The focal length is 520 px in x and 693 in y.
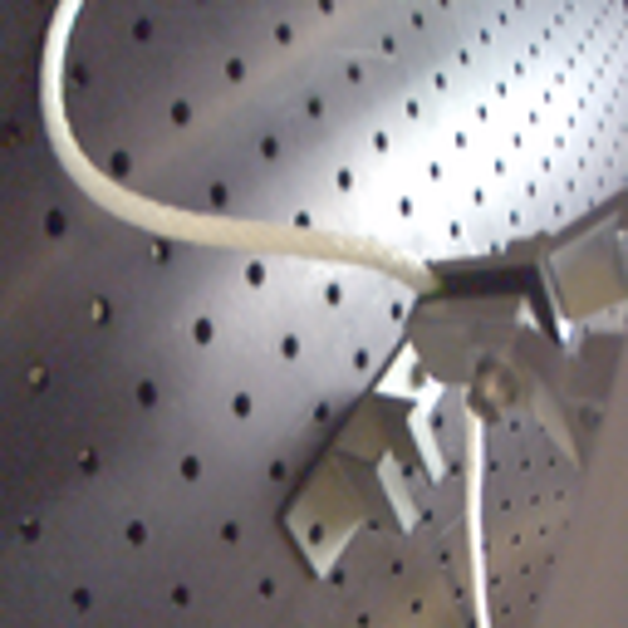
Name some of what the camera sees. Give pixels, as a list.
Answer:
- cable [223, 233]

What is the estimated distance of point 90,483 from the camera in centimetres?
14.9

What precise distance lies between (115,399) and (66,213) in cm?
4.6

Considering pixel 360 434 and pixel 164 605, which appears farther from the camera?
pixel 360 434

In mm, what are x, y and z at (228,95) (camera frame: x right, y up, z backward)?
(-31, 58, -171)

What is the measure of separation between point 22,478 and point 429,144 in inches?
7.67

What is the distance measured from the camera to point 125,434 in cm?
15.5

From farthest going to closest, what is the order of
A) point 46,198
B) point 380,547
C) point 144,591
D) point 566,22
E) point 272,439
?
point 566,22 → point 380,547 → point 272,439 → point 144,591 → point 46,198

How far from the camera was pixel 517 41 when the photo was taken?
274 millimetres

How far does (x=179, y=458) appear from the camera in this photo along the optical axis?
0.545 feet

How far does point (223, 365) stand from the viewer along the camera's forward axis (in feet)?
0.574

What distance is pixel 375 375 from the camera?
21.5cm

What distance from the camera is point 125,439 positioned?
155mm

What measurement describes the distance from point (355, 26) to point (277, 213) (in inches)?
2.85

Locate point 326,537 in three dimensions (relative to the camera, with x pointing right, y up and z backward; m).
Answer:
(0.003, -0.066, -0.199)

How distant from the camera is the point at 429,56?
0.751 feet

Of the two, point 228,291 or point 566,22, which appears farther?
point 566,22

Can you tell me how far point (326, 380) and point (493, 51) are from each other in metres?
0.169
